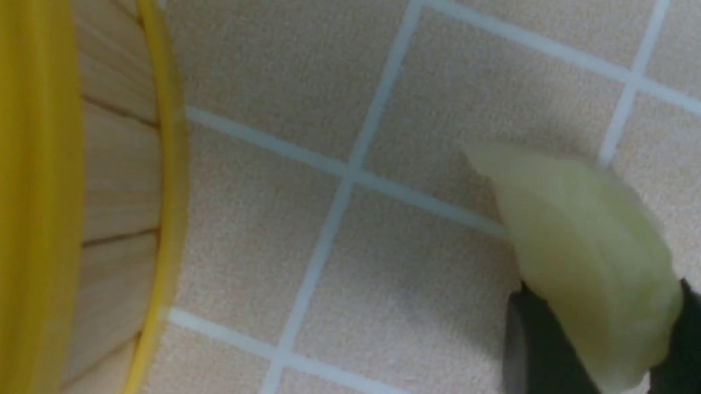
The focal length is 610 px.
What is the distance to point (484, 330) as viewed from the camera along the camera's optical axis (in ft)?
0.399

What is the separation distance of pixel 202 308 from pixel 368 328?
0.106 ft

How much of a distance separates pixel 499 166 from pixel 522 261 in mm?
18

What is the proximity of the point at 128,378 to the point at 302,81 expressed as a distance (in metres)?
0.063

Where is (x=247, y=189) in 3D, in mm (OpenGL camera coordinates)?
(-20, 2, -119)

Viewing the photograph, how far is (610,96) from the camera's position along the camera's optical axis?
0.402 ft

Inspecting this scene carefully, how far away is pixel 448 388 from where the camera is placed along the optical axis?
121 millimetres

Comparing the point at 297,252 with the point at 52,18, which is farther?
the point at 297,252

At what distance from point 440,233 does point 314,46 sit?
0.044 meters

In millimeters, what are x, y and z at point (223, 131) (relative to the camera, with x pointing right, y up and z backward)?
(-25, 13, -119)

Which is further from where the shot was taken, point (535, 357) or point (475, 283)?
point (475, 283)

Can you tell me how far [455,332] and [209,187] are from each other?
5.6cm

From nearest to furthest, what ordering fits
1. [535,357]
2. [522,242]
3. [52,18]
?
[52,18] → [535,357] → [522,242]

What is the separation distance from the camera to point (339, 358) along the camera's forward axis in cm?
12.0

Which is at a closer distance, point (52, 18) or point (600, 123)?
point (52, 18)

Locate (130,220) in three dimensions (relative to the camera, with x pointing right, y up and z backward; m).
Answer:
(-0.034, -0.004, -0.097)

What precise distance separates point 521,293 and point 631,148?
0.037 meters

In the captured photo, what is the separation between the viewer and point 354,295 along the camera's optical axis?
12.0cm

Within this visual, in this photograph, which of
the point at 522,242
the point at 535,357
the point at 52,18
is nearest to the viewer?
the point at 52,18

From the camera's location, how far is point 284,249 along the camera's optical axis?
0.393 feet

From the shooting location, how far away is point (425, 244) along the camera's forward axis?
0.397ft

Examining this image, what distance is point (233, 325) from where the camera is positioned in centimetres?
11.9

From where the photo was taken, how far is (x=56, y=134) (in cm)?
6.1
